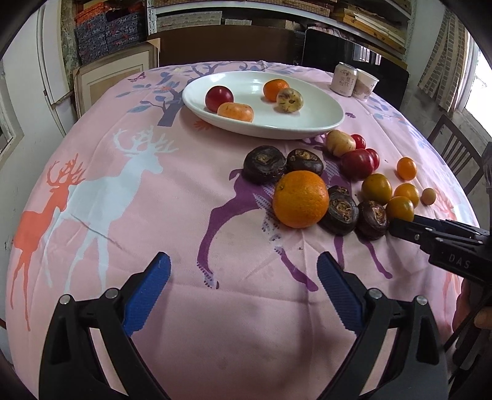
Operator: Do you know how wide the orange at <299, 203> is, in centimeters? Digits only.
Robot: 4.4
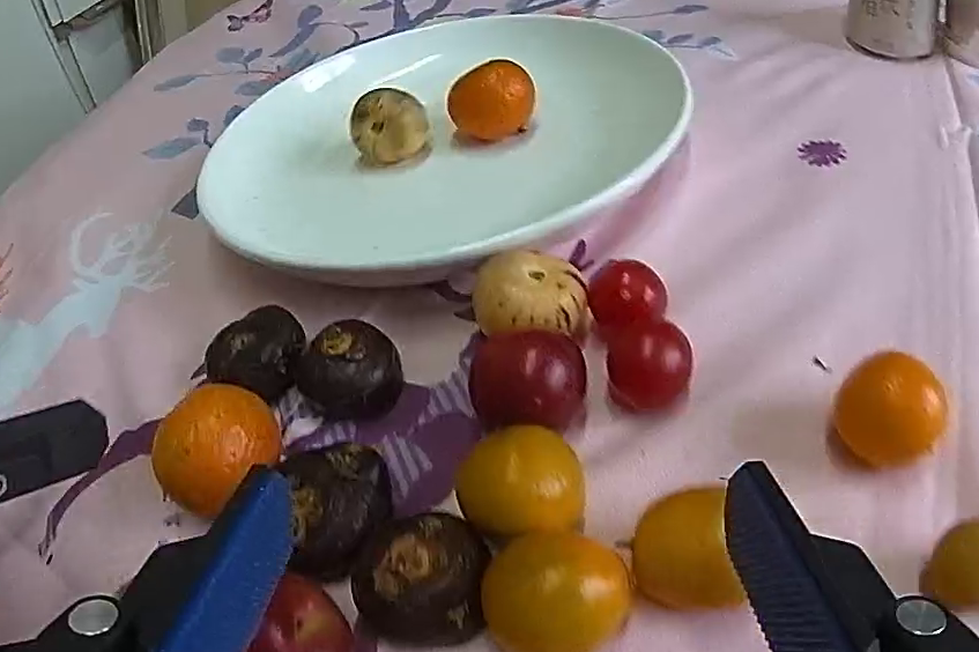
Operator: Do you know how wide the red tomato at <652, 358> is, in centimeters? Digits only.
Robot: 2.8
